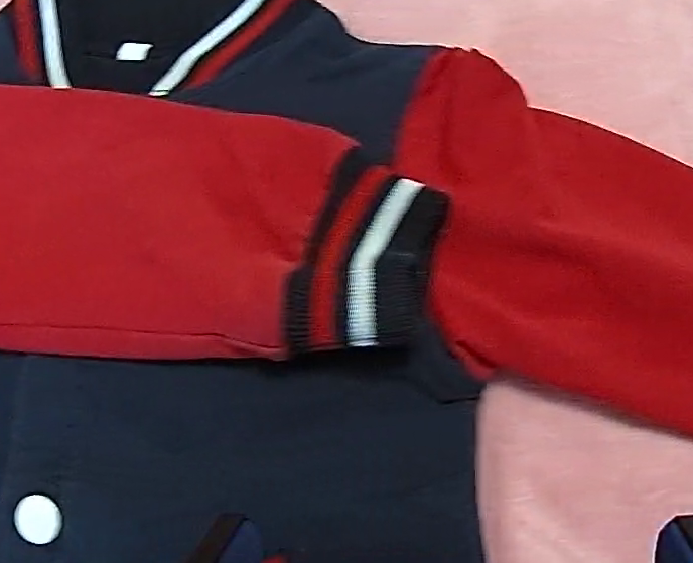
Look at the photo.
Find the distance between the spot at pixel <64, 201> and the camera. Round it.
Around 21 cm
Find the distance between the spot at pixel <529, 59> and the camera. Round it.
Around 24 cm
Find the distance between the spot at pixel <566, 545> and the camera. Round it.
Around 18 cm
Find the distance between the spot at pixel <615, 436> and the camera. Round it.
Around 19 cm
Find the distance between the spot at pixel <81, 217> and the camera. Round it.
Around 21 cm
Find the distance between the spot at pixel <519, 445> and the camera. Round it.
Around 19 cm
